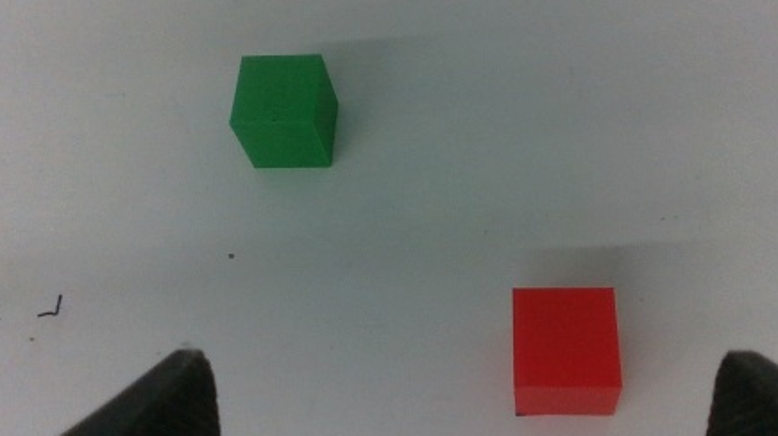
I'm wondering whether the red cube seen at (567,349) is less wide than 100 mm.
yes
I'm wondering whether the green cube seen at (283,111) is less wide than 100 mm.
yes
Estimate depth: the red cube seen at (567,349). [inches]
roughly 14.7 in
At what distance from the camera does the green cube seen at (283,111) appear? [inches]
roughly 18.0 in
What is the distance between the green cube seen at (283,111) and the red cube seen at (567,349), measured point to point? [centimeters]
roughly 20.6 cm
